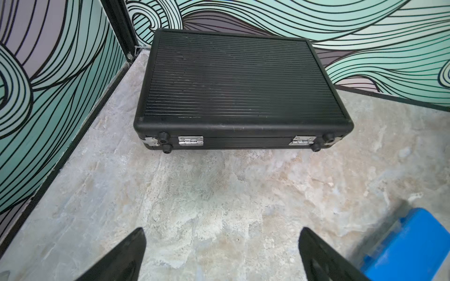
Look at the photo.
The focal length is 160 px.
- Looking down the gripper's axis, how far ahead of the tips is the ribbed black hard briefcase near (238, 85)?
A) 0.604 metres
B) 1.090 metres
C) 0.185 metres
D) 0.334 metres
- C)
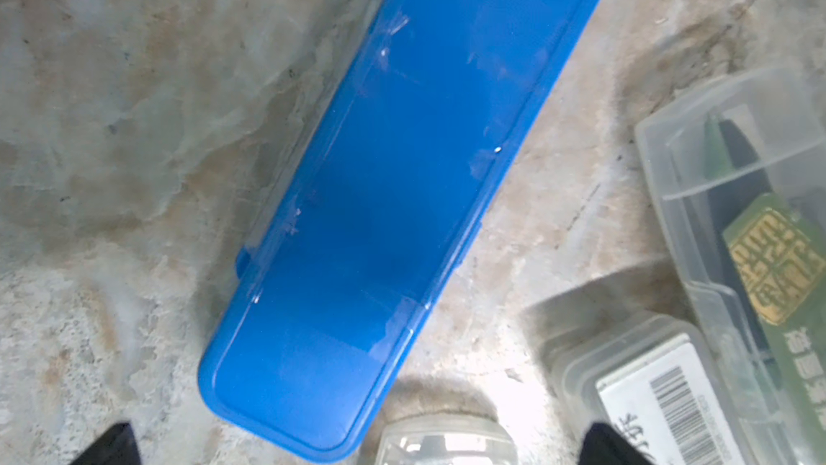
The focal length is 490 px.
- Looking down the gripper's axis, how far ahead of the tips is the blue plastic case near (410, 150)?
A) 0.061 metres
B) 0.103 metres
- A)
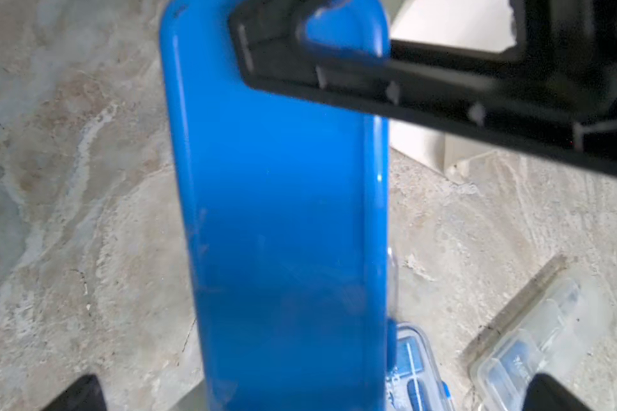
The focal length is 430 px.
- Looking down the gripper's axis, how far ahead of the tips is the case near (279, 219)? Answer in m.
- 0.024 metres
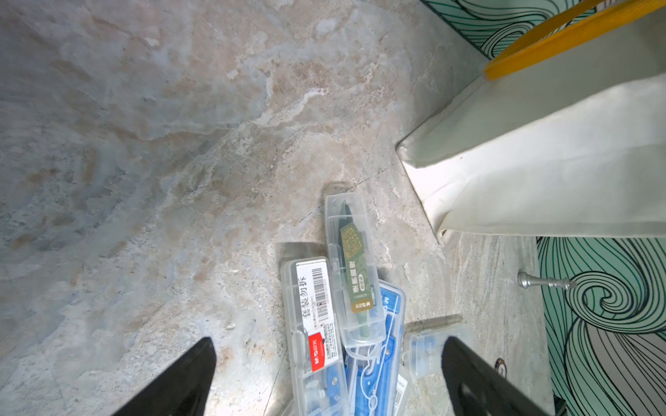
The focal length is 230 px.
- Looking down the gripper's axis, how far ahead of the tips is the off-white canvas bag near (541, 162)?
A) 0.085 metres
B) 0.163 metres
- B)
